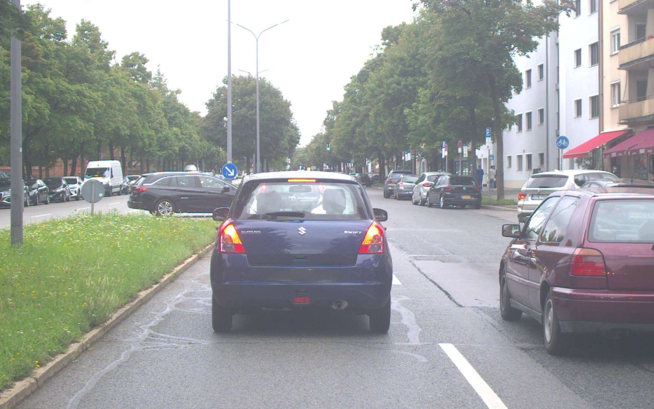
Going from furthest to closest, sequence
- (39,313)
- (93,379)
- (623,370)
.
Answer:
(39,313), (623,370), (93,379)

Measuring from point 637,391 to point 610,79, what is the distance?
2439 inches

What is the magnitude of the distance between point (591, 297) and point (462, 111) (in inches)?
2016

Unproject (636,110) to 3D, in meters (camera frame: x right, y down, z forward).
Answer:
(15.08, -4.55, 62.03)

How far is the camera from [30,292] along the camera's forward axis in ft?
43.6

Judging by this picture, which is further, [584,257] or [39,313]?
[39,313]

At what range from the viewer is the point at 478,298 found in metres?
15.5

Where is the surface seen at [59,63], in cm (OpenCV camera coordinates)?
(-1515, -795, 7198)

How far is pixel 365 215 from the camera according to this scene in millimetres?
11380

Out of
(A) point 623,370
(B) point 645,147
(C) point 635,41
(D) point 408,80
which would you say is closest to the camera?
(A) point 623,370

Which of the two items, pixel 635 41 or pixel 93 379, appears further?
pixel 635 41

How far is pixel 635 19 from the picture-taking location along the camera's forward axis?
2518 inches

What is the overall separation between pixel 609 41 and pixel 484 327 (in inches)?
2336

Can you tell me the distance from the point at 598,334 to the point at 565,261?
67 cm

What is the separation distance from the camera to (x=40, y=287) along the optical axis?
45.4ft

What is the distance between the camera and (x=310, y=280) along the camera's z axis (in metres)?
11.1

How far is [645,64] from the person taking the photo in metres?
60.4

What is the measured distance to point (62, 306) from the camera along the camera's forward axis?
11817mm

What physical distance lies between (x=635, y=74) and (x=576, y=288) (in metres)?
56.3

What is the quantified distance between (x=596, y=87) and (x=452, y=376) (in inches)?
2532

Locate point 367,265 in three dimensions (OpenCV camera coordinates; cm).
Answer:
(36, 54, 1125)

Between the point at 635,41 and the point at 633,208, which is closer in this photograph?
the point at 633,208

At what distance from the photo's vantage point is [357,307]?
11.4 metres
